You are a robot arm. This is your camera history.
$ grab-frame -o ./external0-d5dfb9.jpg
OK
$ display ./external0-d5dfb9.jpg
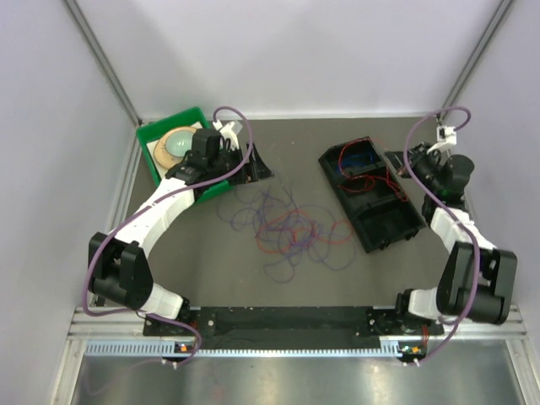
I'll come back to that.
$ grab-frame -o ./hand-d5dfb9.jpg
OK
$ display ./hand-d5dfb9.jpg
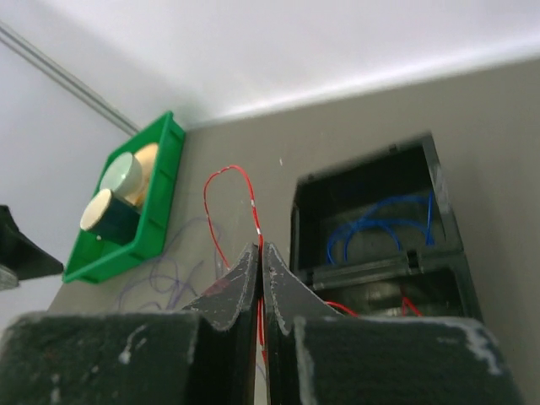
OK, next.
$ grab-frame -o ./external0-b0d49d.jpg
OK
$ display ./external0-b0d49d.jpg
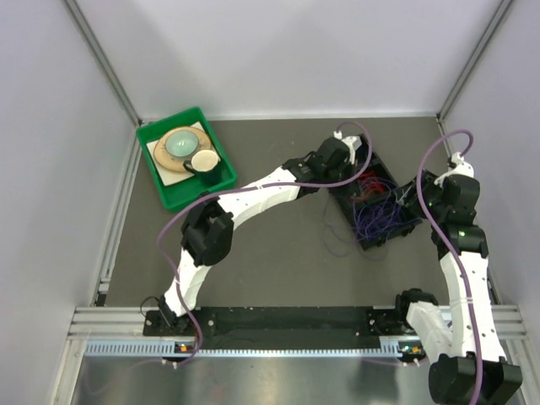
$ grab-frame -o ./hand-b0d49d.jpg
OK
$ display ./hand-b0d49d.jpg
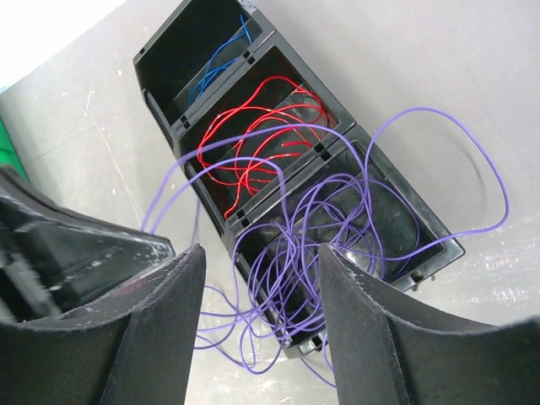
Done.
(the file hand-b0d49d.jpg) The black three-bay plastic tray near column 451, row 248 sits 21.8 centimeters from the camera.
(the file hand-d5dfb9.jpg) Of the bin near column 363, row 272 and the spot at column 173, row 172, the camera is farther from the spot at column 173, row 172.
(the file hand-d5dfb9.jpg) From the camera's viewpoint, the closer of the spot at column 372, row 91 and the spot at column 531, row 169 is the spot at column 531, row 169.
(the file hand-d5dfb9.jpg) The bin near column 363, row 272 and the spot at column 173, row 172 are 53.6 centimeters apart.
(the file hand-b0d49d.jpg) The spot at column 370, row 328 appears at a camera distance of 7.6 centimeters.
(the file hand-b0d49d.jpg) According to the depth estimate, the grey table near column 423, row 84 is 31.4 centimeters from the camera.
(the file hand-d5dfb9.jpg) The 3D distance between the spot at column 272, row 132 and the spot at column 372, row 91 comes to 18.1 centimeters.
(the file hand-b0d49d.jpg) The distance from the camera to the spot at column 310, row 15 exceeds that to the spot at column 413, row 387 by 31.6 centimeters.
